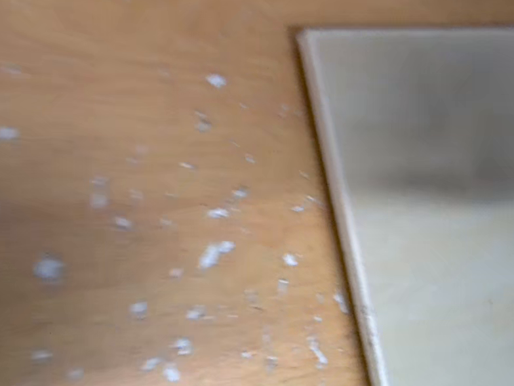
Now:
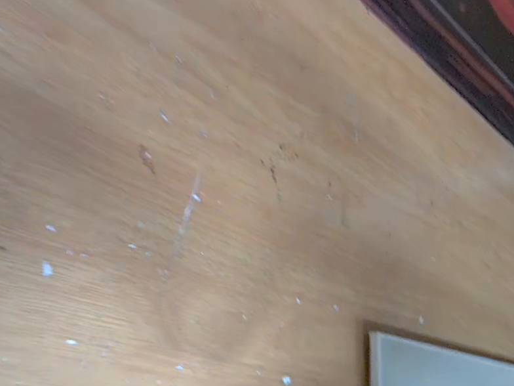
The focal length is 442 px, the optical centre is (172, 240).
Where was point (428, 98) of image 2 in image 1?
out of view
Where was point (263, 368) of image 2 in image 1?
[171, 65]
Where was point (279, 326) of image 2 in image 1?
[191, 5]
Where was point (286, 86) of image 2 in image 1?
out of view
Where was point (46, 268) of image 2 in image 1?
out of view
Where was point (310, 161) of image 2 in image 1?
out of view
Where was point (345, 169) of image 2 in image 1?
out of view
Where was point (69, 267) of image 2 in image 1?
out of view
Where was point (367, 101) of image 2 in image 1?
out of view
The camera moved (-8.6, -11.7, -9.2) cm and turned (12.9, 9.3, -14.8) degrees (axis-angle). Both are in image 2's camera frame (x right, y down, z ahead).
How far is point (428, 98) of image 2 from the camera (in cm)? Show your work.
In image 1: out of view, so can't triangulate
Depth by eye ≈ 56.5 cm
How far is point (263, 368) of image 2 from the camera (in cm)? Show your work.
In image 1: (171, 65)
Lens distortion: small, but non-square pixels can throw off triangulation
Depth by eye ≈ 31.4 cm
